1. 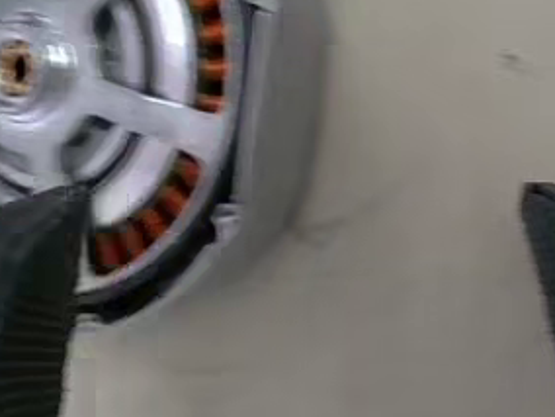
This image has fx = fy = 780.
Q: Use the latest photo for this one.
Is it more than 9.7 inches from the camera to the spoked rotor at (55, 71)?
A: no
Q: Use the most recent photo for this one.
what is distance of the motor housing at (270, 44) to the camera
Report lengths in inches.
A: 4.3 inches
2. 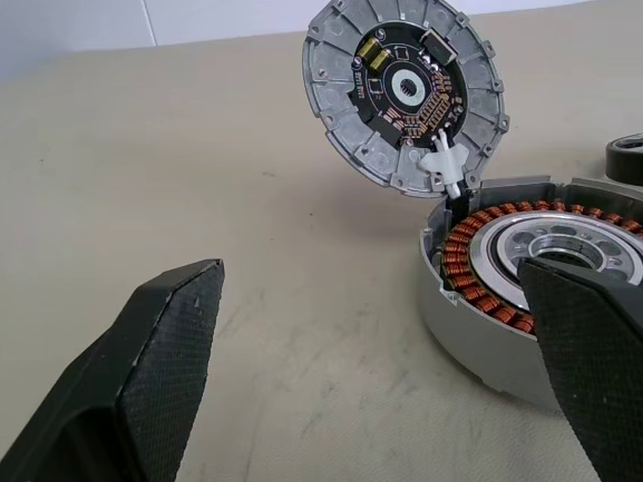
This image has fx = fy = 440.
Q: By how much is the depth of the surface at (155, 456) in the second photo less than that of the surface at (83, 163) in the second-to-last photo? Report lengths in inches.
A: 2.3 inches
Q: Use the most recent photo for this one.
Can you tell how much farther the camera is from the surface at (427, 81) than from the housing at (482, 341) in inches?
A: 2.3 inches
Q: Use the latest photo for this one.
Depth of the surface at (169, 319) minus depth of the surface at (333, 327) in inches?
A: -3.2 inches
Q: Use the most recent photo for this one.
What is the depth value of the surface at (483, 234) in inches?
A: 6.1 inches
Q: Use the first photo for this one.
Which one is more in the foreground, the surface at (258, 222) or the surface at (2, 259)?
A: the surface at (2, 259)
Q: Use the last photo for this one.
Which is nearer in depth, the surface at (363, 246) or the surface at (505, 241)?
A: the surface at (505, 241)
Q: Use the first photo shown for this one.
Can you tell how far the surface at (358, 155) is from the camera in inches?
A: 4.9 inches
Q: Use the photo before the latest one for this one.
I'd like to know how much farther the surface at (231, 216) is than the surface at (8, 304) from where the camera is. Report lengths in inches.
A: 1.7 inches
